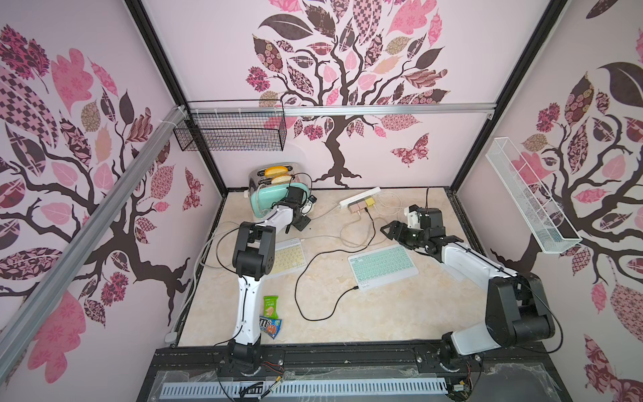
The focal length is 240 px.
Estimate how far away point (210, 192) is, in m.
1.18
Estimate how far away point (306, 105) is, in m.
0.95
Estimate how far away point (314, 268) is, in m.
0.96
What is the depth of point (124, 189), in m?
0.63
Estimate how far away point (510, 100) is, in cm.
89.6
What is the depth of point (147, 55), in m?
0.76
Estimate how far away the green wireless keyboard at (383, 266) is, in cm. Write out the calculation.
Opposite edges: (378, 248), (388, 283)
Actual size ≈ 14.5 cm
Size in the image = √((388 − 378)² + (283 − 248)²) = 36 px
Depth = focal length × actual size ÷ size in the image = 240 × 14.5 ÷ 36 = 96.7 cm
